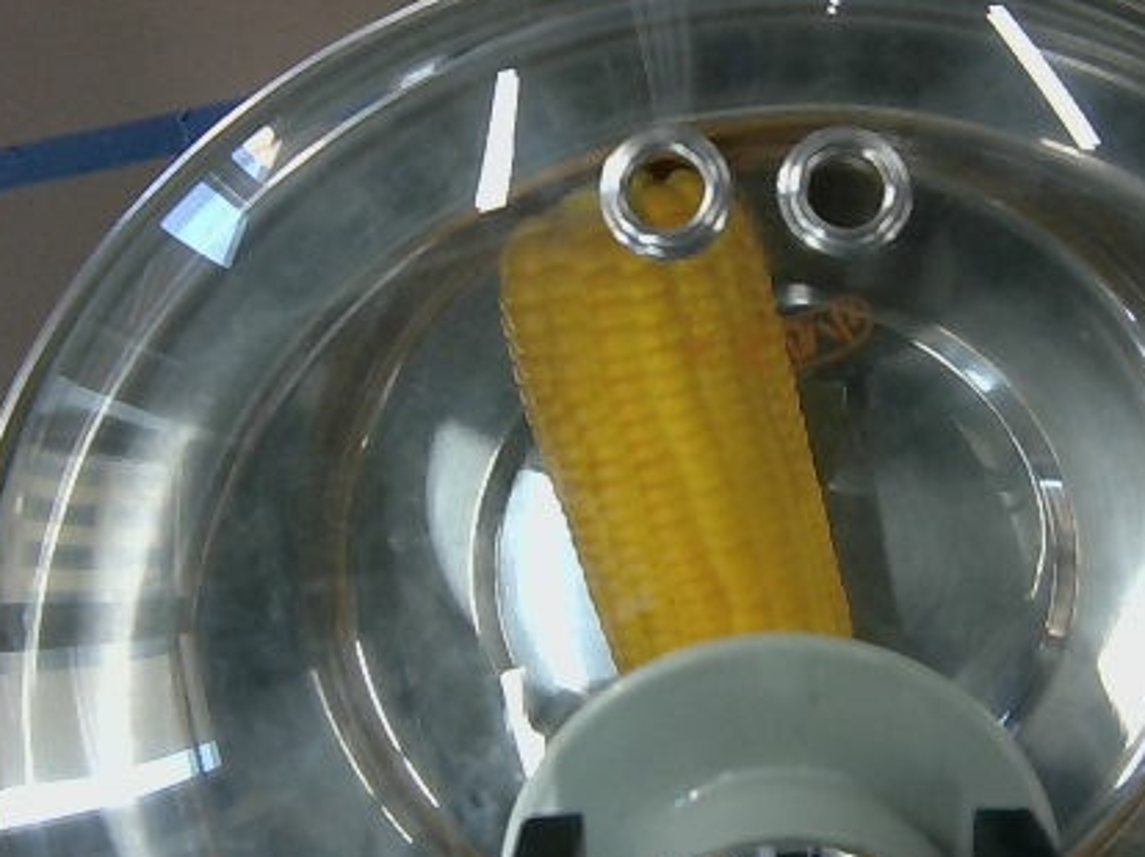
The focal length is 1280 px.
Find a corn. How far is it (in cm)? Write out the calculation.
Location: (654, 369)
Opposite edges: (543, 454), (794, 394)
Size in the image = √((794 − 543)² + (454 − 394)²) = 258 px
True size ≈ 4.7 cm
Distance from the camera = focal length × true size / size in the image = 1280 × 4.7 / 258 = 23.3 cm
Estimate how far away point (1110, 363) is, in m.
0.26
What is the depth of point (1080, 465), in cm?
27.4
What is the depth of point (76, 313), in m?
0.17
